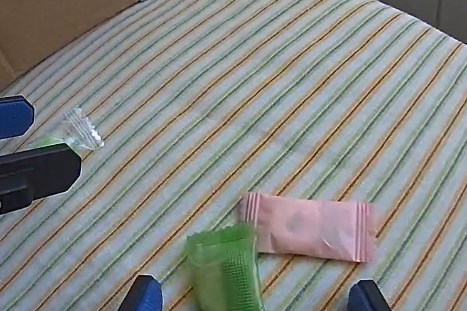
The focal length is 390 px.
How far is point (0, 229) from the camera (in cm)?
14.2
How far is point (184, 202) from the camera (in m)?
0.143
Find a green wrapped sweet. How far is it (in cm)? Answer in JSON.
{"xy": [229, 293], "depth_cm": 12.1}
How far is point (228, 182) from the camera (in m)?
0.147
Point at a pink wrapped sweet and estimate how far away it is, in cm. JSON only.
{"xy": [311, 227], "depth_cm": 13.1}
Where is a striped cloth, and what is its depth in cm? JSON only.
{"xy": [373, 93], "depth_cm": 16.3}
